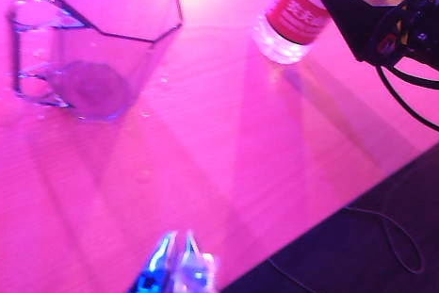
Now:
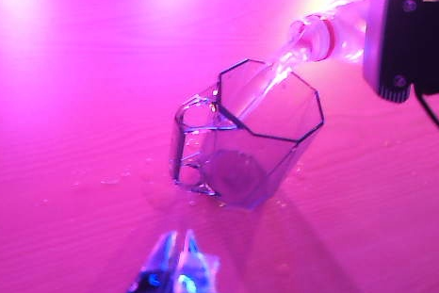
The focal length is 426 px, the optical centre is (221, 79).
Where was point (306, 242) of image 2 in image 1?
[168, 149]
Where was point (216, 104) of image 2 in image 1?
[59, 0]
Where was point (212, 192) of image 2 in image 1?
[64, 104]
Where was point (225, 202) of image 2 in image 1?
[82, 115]
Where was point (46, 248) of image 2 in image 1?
out of view
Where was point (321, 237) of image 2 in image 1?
[184, 143]
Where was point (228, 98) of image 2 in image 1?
out of view
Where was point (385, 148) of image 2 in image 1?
[249, 58]
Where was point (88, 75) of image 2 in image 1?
out of view
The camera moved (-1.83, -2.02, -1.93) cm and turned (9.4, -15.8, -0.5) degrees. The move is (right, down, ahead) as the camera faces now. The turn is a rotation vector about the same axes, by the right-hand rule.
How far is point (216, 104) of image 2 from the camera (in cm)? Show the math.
Same point in image 1: (59, 0)
Lens distortion: small
Without the rotation = (59, 0) rotated by (-9.4, 15.8, 0.5) degrees = (186, 73)
Shift in y = 73 - 104 = -31 px
Pixels from centre = 73 - 79 = -6 px
Depth = (focal length * move down - pixels from centre * move ahead) / shift = (426 * (-2.02) - (-6) * (-1.93)) / (-31) = (-860.52 - 11.58) / (-31) = -872.1 / (-31) = 28.1 cm
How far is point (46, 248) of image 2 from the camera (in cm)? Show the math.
Same point in image 1: out of view, so can't triangulate
Estimated depth ≈ 29.5 cm
